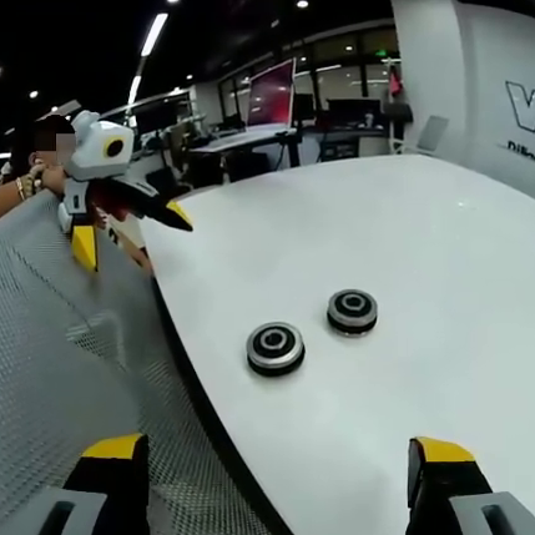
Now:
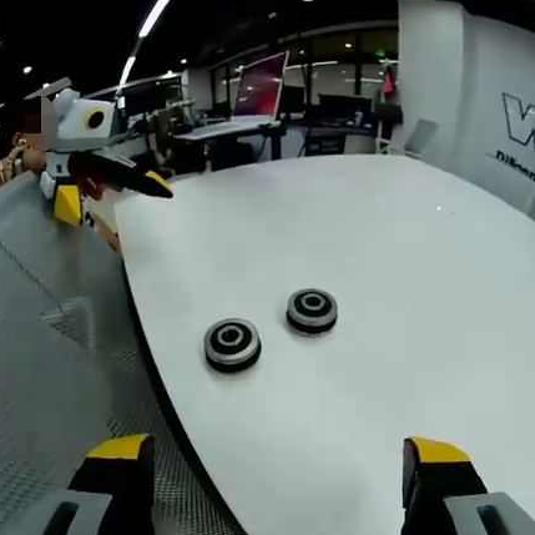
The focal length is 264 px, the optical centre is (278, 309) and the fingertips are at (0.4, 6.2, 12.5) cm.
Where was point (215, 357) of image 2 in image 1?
[258, 361]
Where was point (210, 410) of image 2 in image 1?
[255, 414]
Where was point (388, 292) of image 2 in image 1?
[422, 289]
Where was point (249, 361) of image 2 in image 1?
[294, 363]
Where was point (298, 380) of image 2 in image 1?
[344, 381]
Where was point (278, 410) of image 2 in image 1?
[326, 412]
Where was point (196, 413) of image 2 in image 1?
[241, 418]
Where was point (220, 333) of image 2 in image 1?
[262, 337]
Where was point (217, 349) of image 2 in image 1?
[261, 353]
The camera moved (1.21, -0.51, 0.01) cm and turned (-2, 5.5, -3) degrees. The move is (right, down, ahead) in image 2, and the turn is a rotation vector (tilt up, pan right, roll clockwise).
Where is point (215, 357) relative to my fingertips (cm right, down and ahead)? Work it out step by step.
Match in image 1: (258, 361)
Lens distortion: too large to triangulate
Depth ≈ 18.5 cm
Right of the camera ≈ -4.6 cm
Down from the camera ≈ 3.5 cm
Offset = (right, down, depth) − fingertips = (-4.6, 3.5, 18.5) − (0.4, 6.2, 12.5) = (-5.0, -2.7, 6.0) cm
Between the fingers? no
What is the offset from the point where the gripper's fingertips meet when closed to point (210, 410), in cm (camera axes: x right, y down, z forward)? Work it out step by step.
Match in image 1: (255, 414)
Lens distortion: too large to triangulate
Depth ≈ 17.1 cm
Right of the camera ≈ -4.8 cm
Down from the camera ≈ 7.1 cm
Offset = (right, down, depth) − fingertips = (-4.8, 7.1, 17.1) − (0.4, 6.2, 12.5) = (-5.2, 0.9, 4.6) cm
Between the fingers? no
